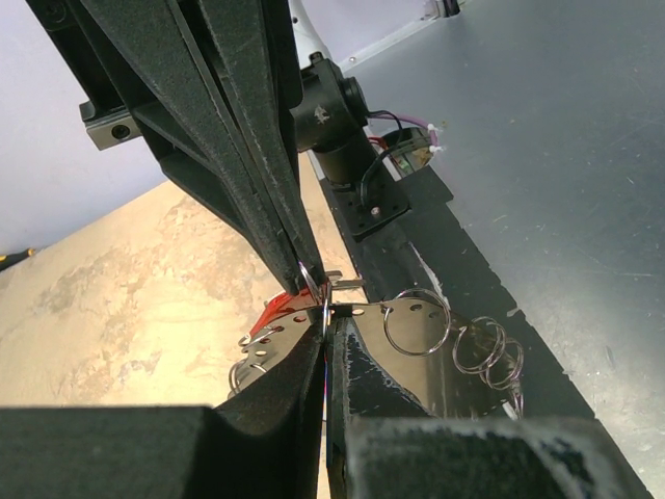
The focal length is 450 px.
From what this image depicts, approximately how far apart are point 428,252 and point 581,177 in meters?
0.16

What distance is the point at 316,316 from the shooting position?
141 millimetres

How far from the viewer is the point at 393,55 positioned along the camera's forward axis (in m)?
0.69

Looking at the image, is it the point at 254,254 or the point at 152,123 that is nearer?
the point at 152,123

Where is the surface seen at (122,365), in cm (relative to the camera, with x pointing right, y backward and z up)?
(-23.8, -51.7, -13.1)

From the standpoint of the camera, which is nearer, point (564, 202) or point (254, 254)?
point (564, 202)

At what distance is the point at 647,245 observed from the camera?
336 mm

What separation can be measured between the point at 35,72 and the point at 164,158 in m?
0.65

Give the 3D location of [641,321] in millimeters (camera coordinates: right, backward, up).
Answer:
(222, -305, -52)

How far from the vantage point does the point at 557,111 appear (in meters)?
0.47

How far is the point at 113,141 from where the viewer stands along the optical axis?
0.533 feet

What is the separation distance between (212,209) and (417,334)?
79 millimetres

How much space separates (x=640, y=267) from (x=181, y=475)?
0.39 meters

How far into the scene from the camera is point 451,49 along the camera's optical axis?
0.63 m

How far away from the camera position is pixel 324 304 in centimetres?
14.1

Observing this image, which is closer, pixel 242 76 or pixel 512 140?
pixel 242 76

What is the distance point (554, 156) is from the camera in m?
0.43
